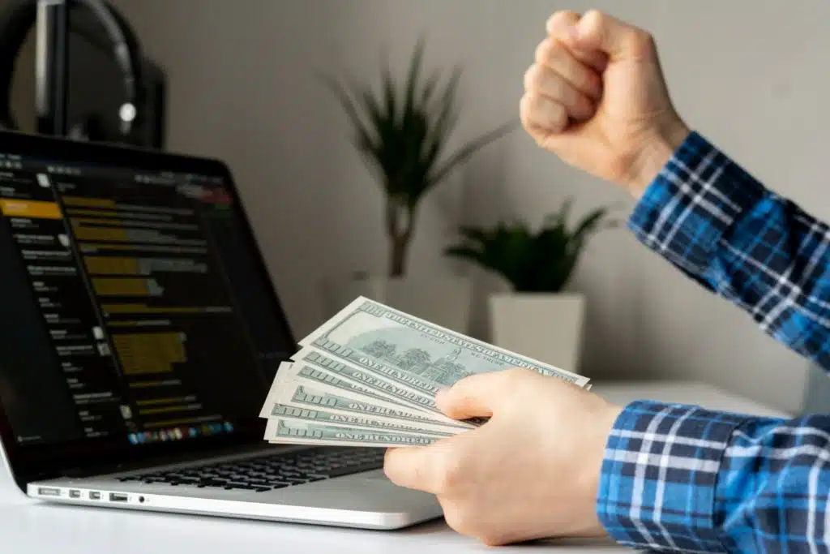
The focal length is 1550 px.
Query: How wide does the shirt cuff at (x=693, y=204) measure?
Result: 7.4 cm
Query: Please work out how wide the potted plant at (x=408, y=179) is.
Result: 15.8 cm
Query: Give an estimate of the overall length of the white planter pot at (x=411, y=297).
Result: 14.5 cm
Query: What's the depth of the hundred dollar bill at (x=412, y=349) in this frame?
Result: 86.3 cm
